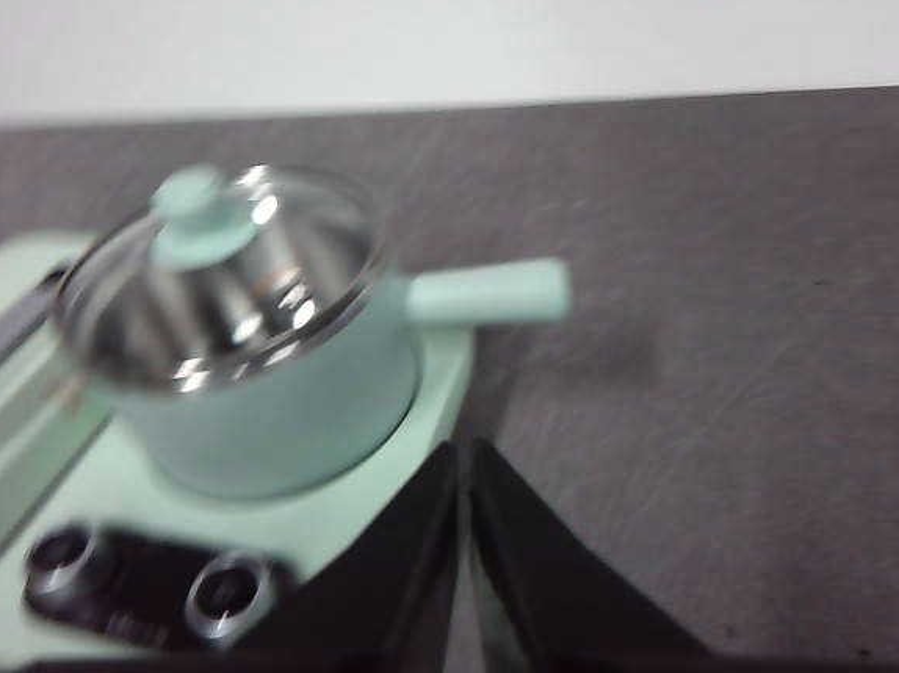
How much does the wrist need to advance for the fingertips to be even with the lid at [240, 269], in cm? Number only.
21.4
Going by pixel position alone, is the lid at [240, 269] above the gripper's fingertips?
yes
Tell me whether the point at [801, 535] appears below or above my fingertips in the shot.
below
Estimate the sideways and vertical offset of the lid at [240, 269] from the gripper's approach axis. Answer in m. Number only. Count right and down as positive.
-0.105, 0.039
